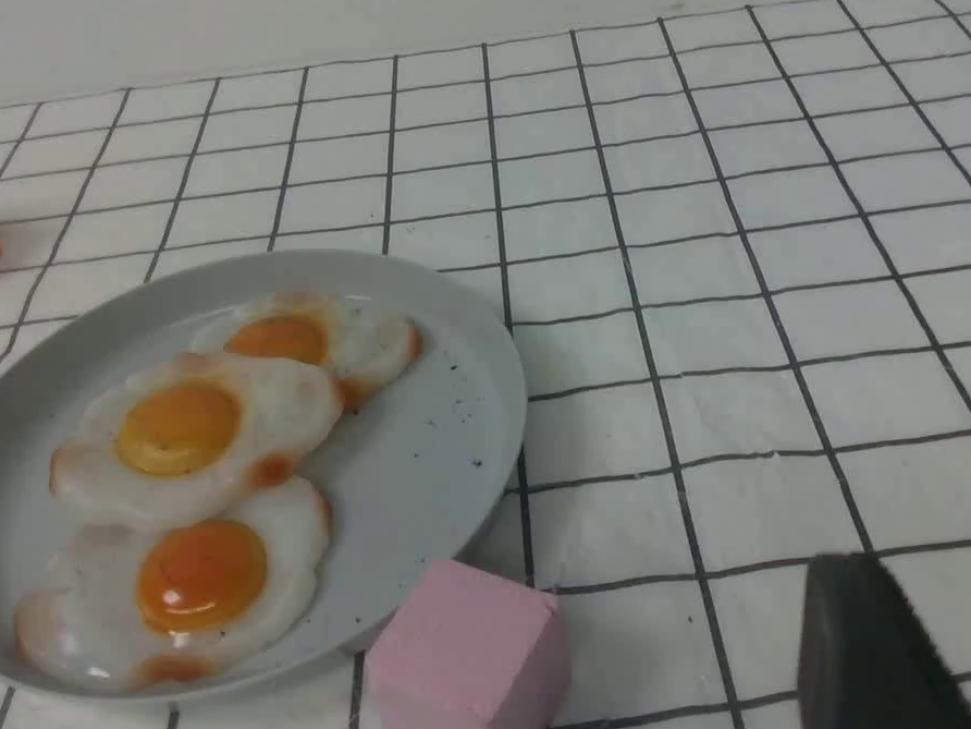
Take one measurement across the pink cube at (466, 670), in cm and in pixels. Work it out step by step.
Real span ≈ 5.0 cm
Opposite edges: (377, 639), (559, 702)
Span in the image = √((559 - 377)² + (702 - 639)²) = 193 px
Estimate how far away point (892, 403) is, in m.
0.322
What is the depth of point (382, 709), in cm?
23.8
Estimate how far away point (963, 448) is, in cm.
30.5
